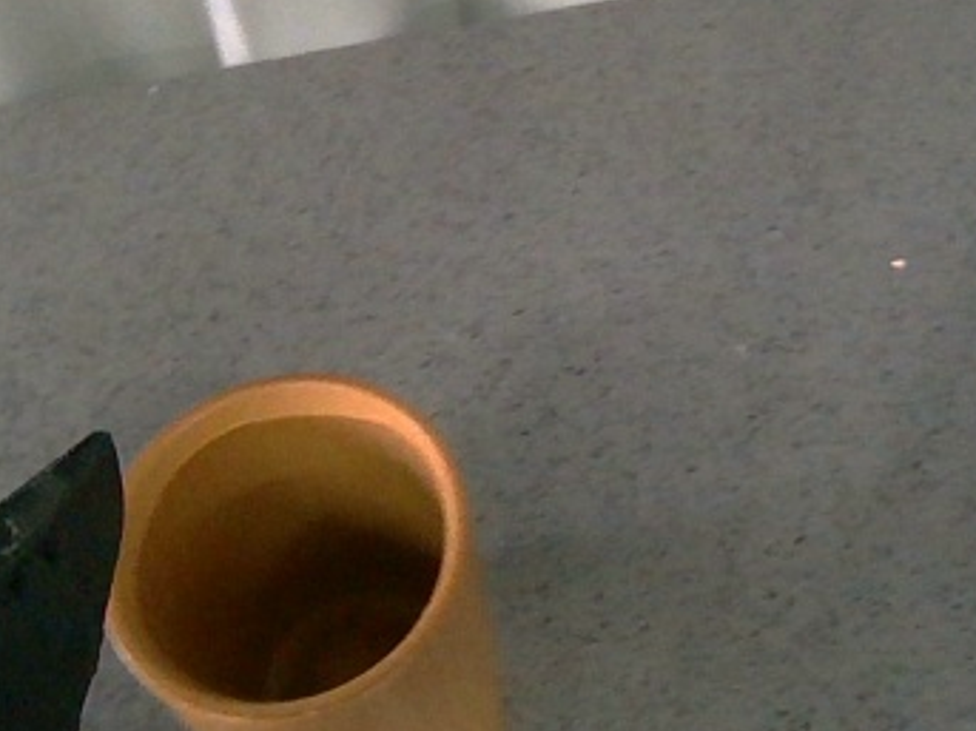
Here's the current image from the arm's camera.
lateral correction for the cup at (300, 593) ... Left: 5.8 cm.
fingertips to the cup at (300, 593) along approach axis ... 15.4 cm.
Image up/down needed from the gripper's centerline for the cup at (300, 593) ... Down.
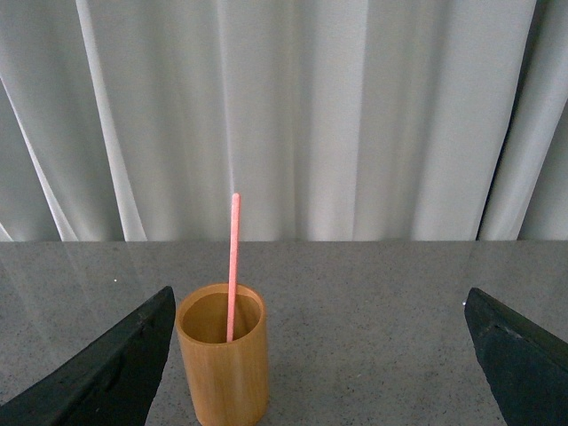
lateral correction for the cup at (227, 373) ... Left: 5.7 cm.
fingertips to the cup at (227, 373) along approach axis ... 11.8 cm.
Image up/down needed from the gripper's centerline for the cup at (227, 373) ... Down.
